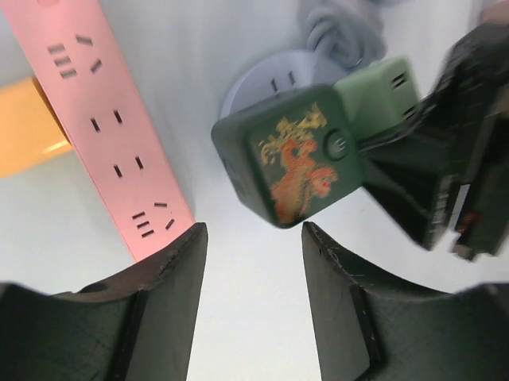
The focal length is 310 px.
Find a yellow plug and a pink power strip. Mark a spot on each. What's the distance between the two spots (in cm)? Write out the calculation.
Yellow plug: at (33, 136), depth ≈ 16.5 cm
Pink power strip: at (66, 39), depth ≈ 16.0 cm
Difference across the image ≈ 5.4 cm
Depth difference = 16.5 - 16.0 = 0.5 cm
Straight-line distance = √(difference across the image² + depth difference²) = √(5.4² + 0.5²) = 5.4 cm
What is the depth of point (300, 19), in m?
0.218
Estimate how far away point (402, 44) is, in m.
0.244
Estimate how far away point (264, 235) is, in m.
0.243
